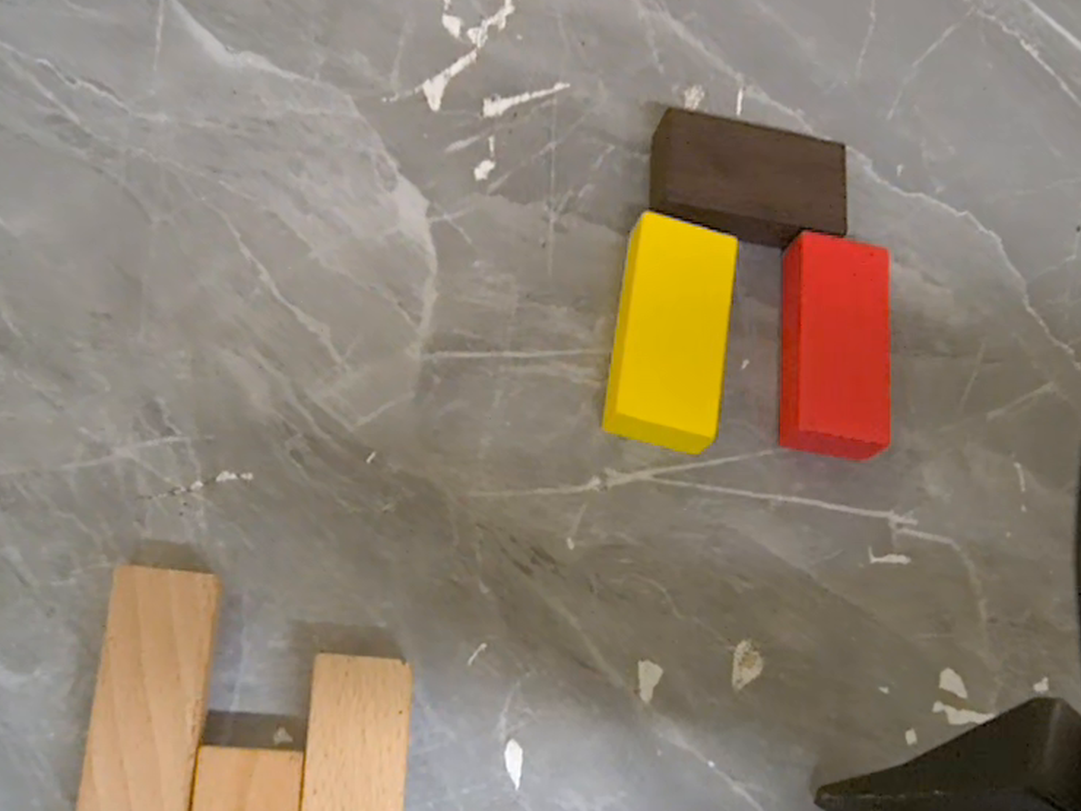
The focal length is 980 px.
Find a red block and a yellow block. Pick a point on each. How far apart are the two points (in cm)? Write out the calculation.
Red block: at (836, 272), depth ≈ 29.6 cm
Yellow block: at (681, 260), depth ≈ 28.4 cm
Offset in the image plane ≈ 4.8 cm
Depth offset = 29.6 − 28.4 = 1.2 cm
Distance = √(offset in the image plane² + depth offset²) = √(4.8² + 1.2²) = 4.9 cm
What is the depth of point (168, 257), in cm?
26.6
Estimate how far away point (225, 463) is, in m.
0.26
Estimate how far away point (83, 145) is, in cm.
26.7
